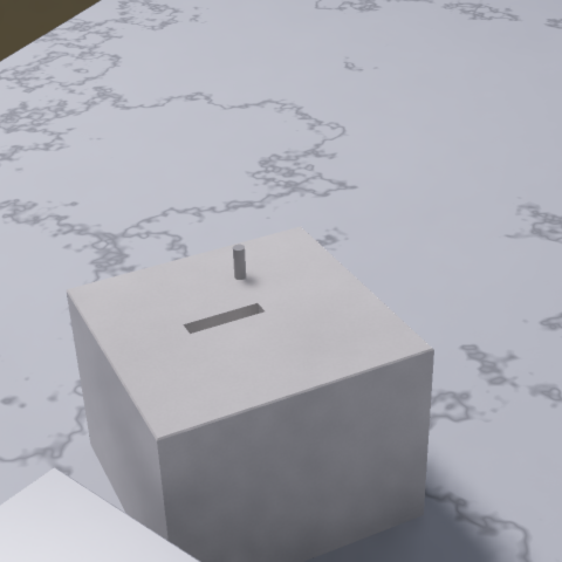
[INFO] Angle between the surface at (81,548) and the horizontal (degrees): 0 deg
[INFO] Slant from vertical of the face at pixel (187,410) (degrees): 90 deg
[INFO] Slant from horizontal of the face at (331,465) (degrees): 90 deg
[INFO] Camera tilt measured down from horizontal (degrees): 32 deg
